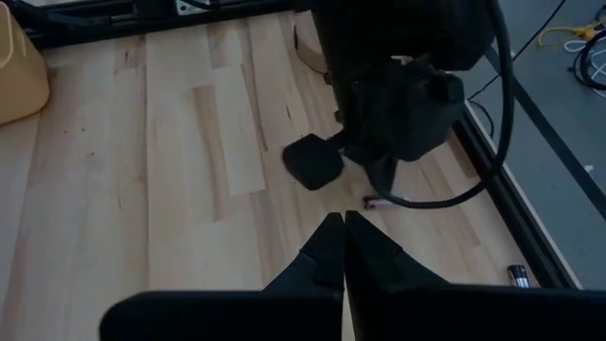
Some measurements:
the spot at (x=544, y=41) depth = 172.0 centimetres
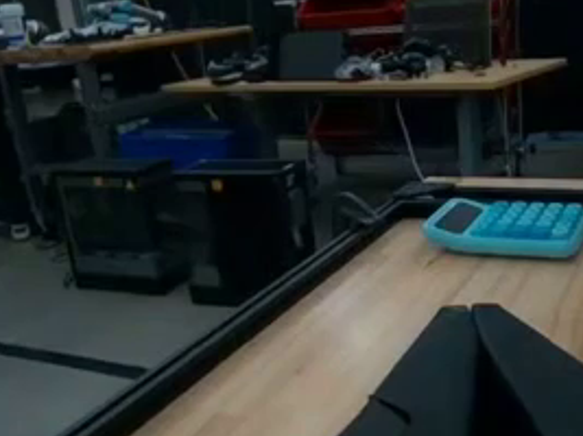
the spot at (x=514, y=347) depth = 8.5 centimetres
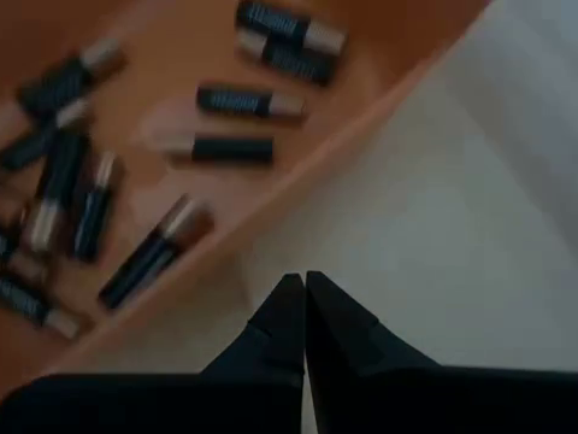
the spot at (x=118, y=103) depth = 16.3 centimetres
